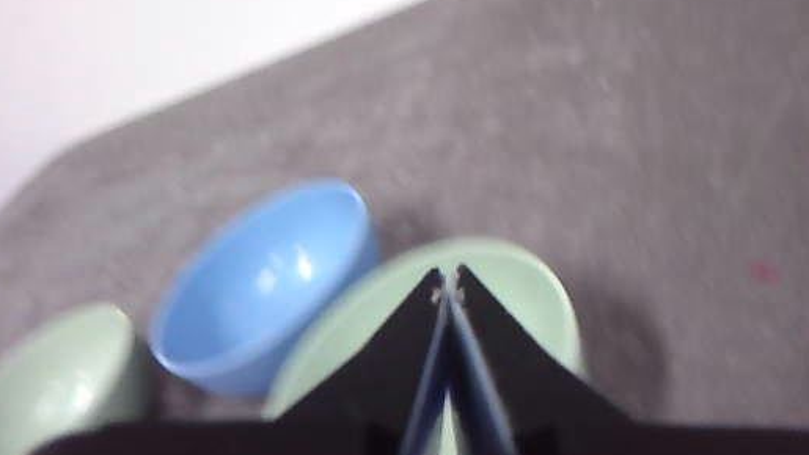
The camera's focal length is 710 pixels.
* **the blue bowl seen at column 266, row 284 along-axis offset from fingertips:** 11.1in.
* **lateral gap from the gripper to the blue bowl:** Left by 4.6in.
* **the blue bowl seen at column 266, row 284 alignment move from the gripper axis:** Left by 4.6in and down by 6.9in.
